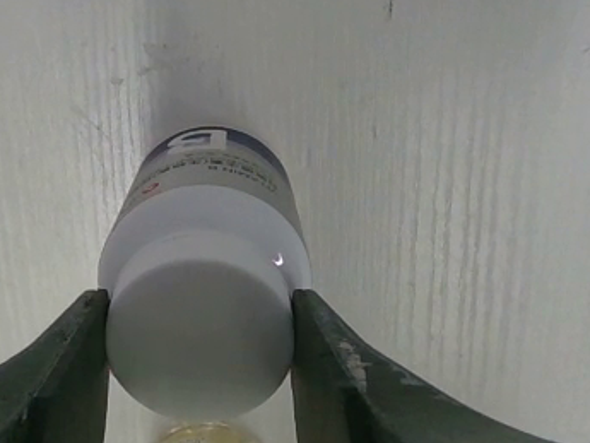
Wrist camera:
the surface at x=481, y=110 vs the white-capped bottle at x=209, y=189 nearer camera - The white-capped bottle at x=209, y=189.
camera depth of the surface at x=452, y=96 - 20.6 cm.
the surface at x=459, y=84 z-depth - 20.5 cm.
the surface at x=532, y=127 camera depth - 21.1 cm.
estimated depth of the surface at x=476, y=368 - 24.3 cm.
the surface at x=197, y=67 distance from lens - 19.6 cm.
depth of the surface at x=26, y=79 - 19.3 cm.
